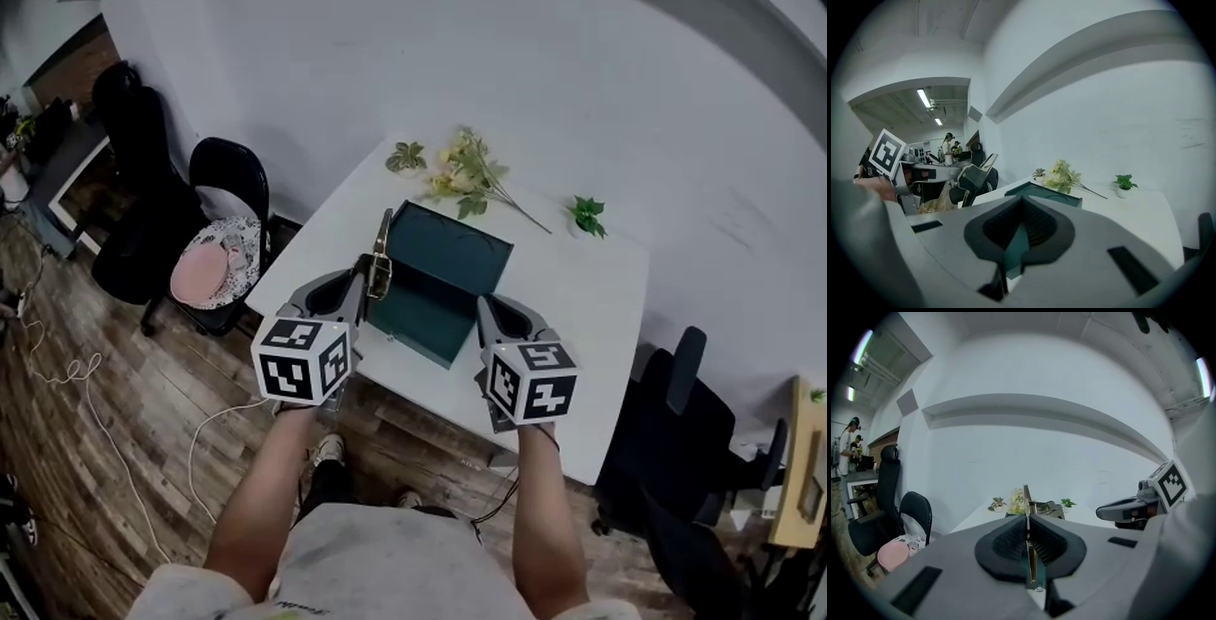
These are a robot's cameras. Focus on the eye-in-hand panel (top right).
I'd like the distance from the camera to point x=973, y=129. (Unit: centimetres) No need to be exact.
Its depth is about 220 centimetres.
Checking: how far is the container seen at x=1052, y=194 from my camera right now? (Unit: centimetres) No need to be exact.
About 30 centimetres.
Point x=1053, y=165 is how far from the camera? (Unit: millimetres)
610 millimetres, roughly.
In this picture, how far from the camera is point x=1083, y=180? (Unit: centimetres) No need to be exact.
I'd estimate 45 centimetres.
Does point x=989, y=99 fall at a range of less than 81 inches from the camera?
Yep.
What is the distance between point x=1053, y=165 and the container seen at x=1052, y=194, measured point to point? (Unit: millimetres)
Around 332 millimetres.
